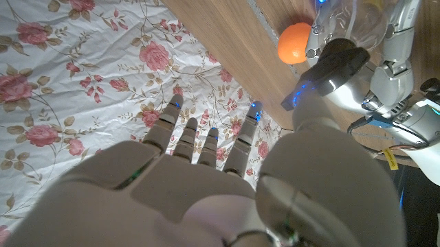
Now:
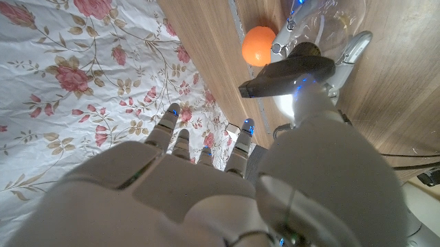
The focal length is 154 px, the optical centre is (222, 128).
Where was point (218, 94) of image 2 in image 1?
[264, 102]
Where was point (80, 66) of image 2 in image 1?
[154, 107]
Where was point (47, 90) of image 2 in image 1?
[138, 129]
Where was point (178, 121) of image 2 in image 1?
[230, 135]
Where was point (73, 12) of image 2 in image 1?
[147, 71]
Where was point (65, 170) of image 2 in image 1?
hidden
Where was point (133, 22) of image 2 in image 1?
[184, 63]
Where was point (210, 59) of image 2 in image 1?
[250, 71]
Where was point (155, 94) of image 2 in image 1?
[208, 116]
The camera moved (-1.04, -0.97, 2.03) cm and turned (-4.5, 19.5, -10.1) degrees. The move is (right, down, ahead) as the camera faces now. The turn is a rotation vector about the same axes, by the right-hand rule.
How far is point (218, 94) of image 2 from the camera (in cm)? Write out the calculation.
In image 1: (264, 102)
Lens distortion: small
Corrected for the turn = (264, 102) rotated by (4.5, -19.5, 10.1) degrees = (216, 94)
Parallax in x = 216 − 218 = -2 px, too small to triangulate
Depth ≈ 69.3 cm
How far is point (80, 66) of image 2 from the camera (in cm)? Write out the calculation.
In image 1: (154, 107)
Lens distortion: small
Corrected for the turn = (154, 107) rotated by (4.5, -19.5, 10.1) degrees = (83, 67)
Parallax in x = 83 − 80 = 3 px, too small to triangulate
Depth ≈ 36.5 cm
